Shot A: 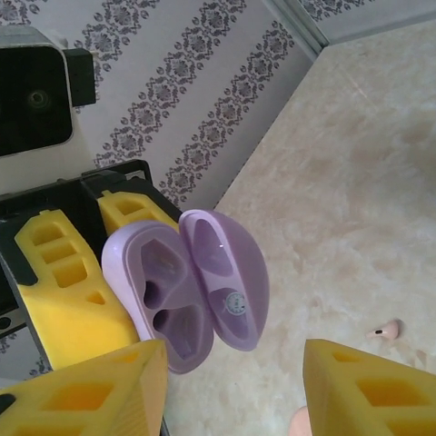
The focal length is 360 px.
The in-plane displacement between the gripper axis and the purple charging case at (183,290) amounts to 1.5 cm to the left and 0.7 cm up.
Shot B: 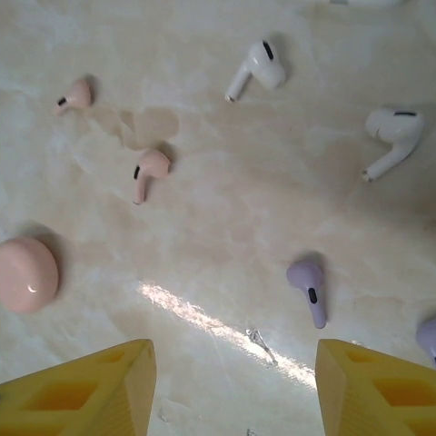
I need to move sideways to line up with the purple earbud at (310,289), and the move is 3.5 cm to the right.
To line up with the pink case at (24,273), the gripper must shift left.
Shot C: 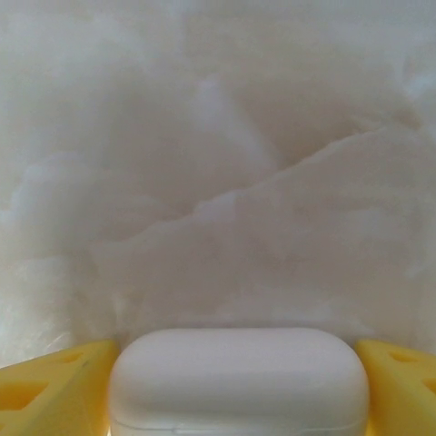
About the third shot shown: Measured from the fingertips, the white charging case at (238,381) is 2.1 cm away.
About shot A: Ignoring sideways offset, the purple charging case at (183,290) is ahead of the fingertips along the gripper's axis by 1.9 cm.
